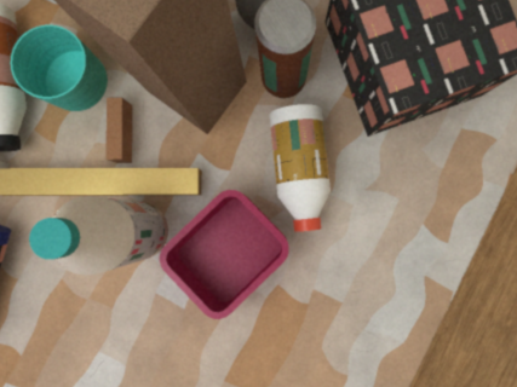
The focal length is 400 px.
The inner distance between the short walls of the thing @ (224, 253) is 99 mm.
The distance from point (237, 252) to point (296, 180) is 113 mm.
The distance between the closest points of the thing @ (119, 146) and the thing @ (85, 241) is 47 mm.
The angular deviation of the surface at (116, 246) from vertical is 29 degrees.
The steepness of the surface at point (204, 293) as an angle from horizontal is 88 degrees.
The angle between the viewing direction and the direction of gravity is 5 degrees.
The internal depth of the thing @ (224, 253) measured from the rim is 51 mm.
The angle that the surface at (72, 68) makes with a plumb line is 90 degrees.
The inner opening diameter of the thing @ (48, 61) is 75 mm.
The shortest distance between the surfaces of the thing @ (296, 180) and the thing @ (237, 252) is 12 mm.
